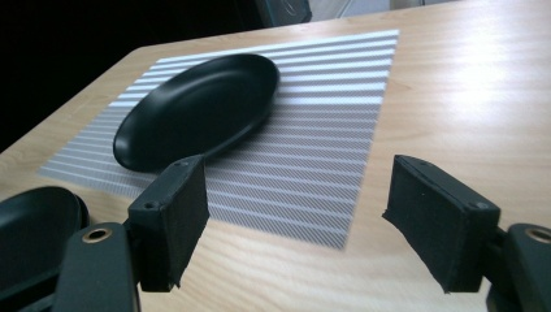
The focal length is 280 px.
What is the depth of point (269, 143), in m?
0.285
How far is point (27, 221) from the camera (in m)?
0.296
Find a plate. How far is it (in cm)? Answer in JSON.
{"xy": [198, 113], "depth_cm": 35.9}
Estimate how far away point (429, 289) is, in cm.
15.6
